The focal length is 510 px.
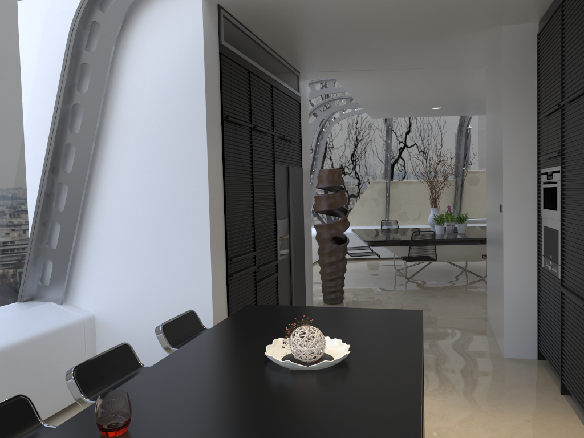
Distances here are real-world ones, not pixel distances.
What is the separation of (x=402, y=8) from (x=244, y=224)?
209 cm

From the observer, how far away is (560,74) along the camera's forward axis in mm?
3590

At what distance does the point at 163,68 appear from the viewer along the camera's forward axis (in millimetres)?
3562

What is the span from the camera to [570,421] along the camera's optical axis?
128 inches

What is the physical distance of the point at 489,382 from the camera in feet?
12.9

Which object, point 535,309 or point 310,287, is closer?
point 535,309

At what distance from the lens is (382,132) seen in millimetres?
10919

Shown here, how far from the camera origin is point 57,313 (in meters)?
3.65

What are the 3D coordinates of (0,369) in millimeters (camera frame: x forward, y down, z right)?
(3003, 892, -1732)

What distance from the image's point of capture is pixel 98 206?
3.77 meters

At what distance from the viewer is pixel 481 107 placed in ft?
28.5

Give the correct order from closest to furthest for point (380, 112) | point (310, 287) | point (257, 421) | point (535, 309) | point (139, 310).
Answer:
1. point (257, 421)
2. point (139, 310)
3. point (535, 309)
4. point (310, 287)
5. point (380, 112)

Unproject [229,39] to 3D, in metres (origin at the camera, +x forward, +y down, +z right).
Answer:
(4.53, -1.61, -0.56)

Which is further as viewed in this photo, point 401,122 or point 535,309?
point 401,122

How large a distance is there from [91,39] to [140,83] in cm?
53

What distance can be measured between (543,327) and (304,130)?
3313 mm

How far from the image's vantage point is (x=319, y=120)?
942cm

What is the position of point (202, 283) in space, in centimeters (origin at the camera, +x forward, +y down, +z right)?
(357, 45, -63)

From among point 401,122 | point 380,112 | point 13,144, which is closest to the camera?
point 13,144

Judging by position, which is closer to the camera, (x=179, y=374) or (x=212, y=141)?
(x=179, y=374)

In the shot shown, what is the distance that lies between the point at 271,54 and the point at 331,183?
2.26 m

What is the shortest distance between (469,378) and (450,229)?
515 cm

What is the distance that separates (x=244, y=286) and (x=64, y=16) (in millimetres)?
2357
